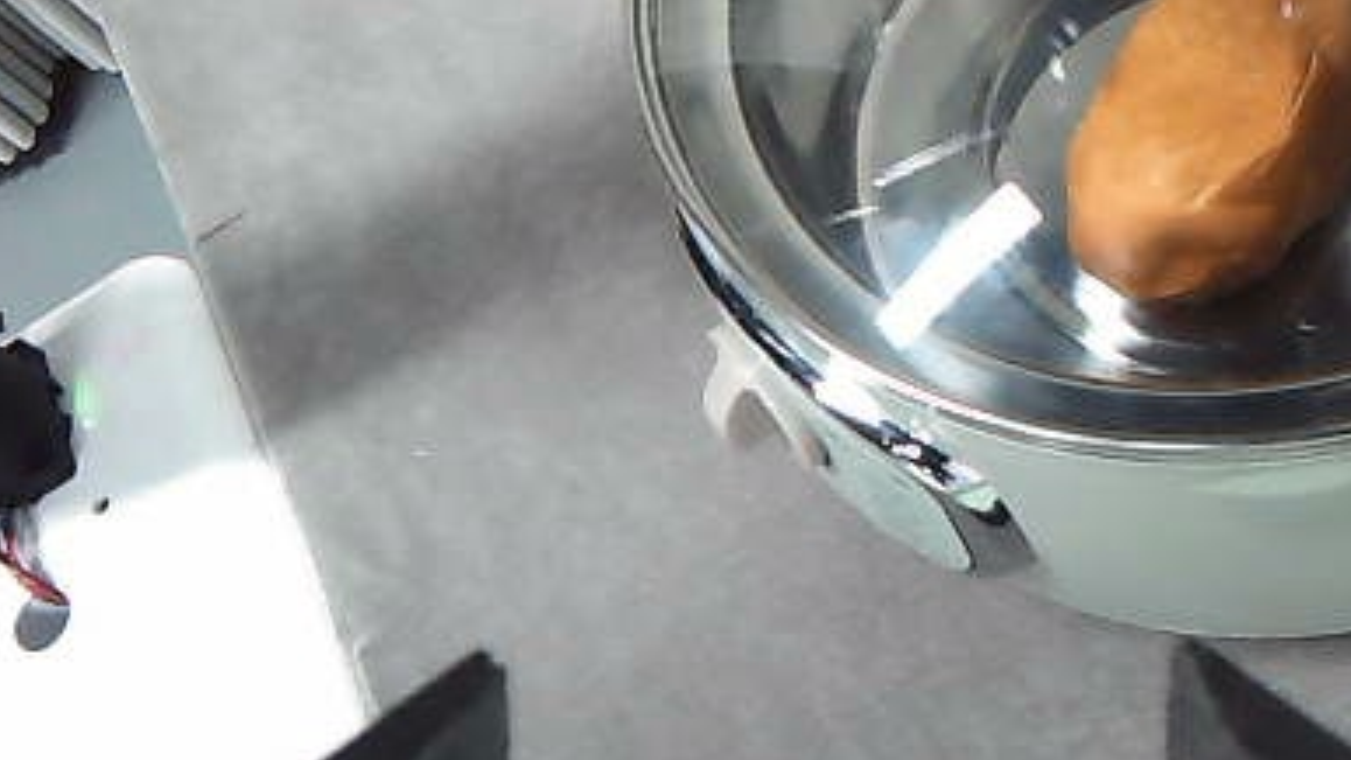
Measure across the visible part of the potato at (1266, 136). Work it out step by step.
Physical size ≈ 5.8 cm
Edges: (1126, 45), (1346, 188)
Size in pixels = √((1346 - 1126)² + (188 - 45)²) = 262 px
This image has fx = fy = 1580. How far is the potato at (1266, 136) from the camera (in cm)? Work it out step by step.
Distance = focal length · physical size / size in pixels = 1580 · 5.8 / 262 = 35.0 cm
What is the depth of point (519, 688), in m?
0.433
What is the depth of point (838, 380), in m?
0.306
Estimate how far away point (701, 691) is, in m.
0.417
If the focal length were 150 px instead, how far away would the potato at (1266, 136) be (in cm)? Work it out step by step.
Distance = focal length · physical size / size in pixels = 150 · 5.8 / 262 = 3.3 cm
